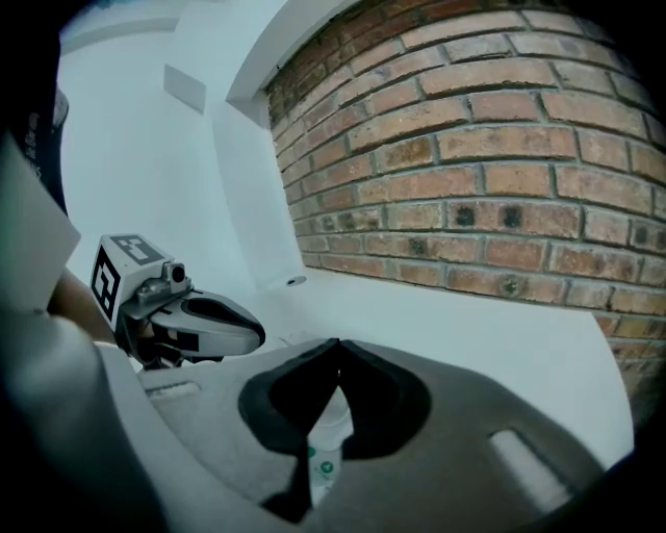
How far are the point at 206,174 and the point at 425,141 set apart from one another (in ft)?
1.890

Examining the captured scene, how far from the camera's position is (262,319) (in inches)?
13.61

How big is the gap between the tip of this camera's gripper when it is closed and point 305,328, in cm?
20.6

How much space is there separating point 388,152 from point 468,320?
0.336 m

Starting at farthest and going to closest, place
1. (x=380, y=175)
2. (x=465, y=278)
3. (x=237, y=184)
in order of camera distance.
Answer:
(x=237, y=184)
(x=380, y=175)
(x=465, y=278)

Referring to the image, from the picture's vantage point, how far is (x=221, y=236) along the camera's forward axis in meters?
0.424

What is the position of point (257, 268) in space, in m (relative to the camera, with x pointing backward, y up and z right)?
(-0.509, -0.018, -0.272)

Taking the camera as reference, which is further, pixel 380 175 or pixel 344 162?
pixel 344 162

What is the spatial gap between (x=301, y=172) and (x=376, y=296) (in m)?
0.410

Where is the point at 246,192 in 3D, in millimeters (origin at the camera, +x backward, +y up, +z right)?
(-448, 232, -295)

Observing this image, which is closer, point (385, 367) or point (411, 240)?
point (385, 367)

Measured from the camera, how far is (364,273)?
0.418m

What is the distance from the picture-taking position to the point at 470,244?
0.225 m

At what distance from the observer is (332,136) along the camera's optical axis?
0.319 metres

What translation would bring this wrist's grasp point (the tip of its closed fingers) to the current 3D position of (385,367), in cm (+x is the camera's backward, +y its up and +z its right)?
(4.2, 0.3, 3.0)

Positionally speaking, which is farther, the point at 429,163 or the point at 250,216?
the point at 250,216

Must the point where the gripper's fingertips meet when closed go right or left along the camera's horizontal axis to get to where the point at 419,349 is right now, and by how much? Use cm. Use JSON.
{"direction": "right", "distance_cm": 12.8}

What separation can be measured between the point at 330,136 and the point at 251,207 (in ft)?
1.073

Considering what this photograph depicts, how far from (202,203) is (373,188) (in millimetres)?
488

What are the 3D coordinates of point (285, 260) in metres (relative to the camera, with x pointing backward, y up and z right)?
(-0.569, 0.008, -0.189)

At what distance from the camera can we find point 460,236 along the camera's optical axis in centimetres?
23.4

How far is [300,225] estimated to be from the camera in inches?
20.95

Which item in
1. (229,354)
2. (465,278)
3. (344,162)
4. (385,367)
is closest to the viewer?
(385,367)

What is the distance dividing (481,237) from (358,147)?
0.298 metres

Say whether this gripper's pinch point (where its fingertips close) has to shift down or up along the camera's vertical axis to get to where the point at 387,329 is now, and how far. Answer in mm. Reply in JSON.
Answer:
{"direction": "down", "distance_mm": 59}

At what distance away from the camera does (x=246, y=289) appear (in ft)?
1.616

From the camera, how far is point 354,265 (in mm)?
434
